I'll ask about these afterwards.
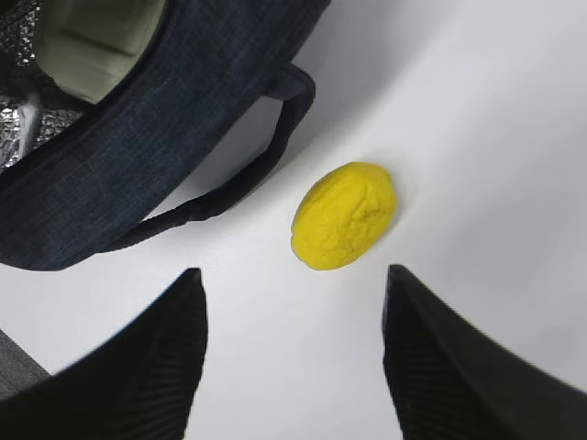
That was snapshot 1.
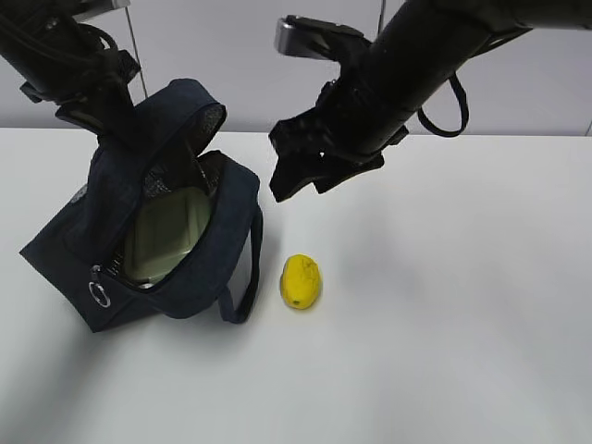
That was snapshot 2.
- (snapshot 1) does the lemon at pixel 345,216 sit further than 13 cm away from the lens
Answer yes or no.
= yes
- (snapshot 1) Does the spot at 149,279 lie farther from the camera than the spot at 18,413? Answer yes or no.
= yes
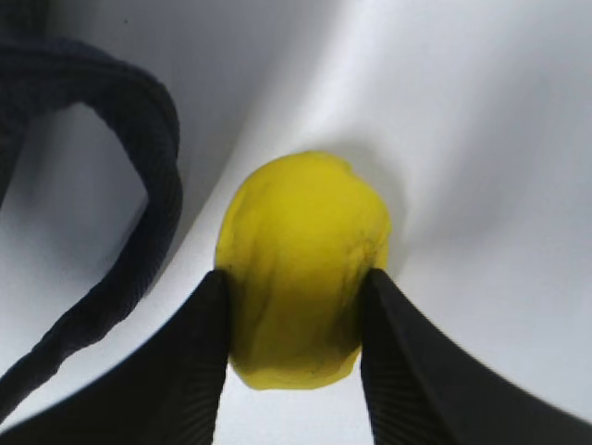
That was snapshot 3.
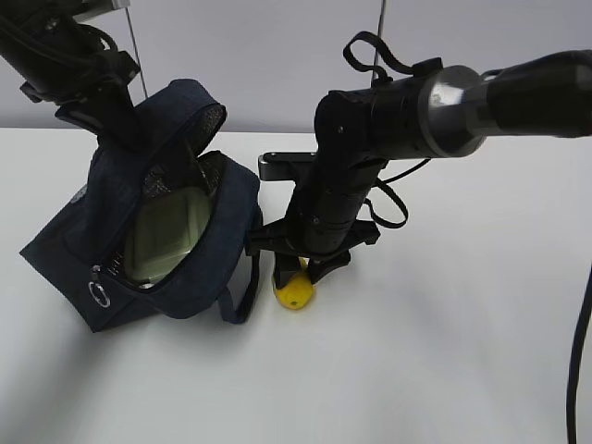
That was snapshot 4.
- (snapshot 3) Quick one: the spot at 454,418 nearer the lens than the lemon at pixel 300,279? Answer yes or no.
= yes
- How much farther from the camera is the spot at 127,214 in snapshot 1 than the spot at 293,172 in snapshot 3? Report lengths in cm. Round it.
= 5
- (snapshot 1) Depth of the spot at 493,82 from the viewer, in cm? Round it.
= 27
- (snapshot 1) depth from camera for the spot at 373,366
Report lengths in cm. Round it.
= 28
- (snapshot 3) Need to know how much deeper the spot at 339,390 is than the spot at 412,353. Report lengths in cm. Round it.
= 9
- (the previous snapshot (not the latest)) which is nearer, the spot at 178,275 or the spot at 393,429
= spot at 393,429
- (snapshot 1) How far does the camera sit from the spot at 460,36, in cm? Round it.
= 27
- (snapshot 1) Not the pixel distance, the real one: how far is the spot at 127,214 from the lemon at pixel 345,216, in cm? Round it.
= 11
